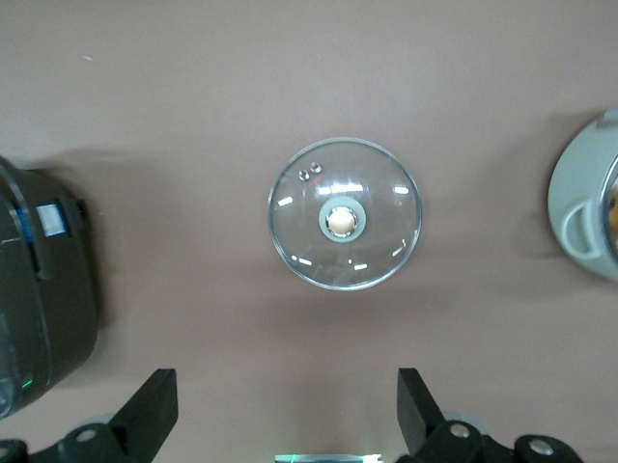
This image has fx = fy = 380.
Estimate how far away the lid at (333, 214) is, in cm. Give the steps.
Real span ≈ 23.7 cm
Opposite edges: (269, 214), (421, 214)
Span in pixels = 421 - 269 = 152 px
Depth = focal length · real span / span in pixels = 380 · 23.7 / 152 = 59.2 cm
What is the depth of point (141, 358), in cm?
67.6
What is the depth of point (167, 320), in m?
0.657
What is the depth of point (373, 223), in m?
0.589
